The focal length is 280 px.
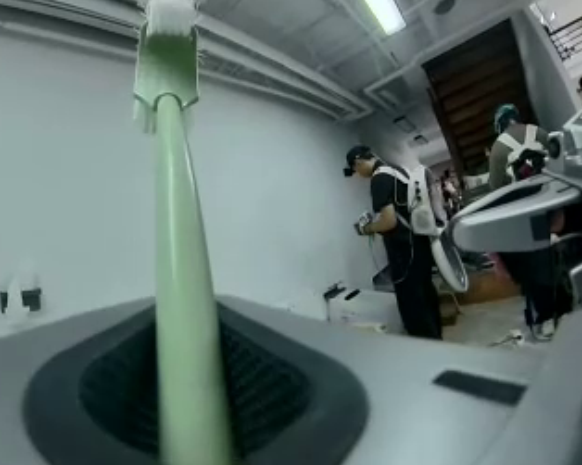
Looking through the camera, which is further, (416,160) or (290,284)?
(416,160)

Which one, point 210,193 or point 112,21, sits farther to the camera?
point 210,193

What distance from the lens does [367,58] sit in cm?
301.0

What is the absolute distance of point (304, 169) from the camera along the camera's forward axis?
301.7 cm

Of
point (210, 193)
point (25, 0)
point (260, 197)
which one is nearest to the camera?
point (25, 0)

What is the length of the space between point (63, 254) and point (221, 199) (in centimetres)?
111.2

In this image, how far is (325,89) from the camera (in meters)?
3.023

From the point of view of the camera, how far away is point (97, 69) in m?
1.167

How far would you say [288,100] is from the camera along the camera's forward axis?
3.060 metres

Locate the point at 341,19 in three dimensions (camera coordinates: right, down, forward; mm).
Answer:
(618, -1891, 2233)

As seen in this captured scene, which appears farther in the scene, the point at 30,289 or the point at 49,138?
the point at 49,138

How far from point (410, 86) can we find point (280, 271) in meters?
3.431

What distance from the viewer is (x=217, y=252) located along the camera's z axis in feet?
5.965

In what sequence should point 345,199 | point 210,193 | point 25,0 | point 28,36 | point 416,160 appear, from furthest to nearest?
point 416,160
point 345,199
point 210,193
point 28,36
point 25,0

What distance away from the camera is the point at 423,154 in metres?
5.937

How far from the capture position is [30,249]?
869 mm

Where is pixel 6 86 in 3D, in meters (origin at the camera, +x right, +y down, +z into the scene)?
(-1.306, -0.656, 0.730)

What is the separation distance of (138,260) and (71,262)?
357 millimetres

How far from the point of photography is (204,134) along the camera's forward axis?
185.3cm

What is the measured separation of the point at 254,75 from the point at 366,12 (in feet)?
3.881

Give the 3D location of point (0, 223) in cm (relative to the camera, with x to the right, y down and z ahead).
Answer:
(-116.7, 3.5, 75.8)

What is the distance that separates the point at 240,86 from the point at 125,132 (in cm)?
138.8

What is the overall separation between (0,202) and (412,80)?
183.61 inches
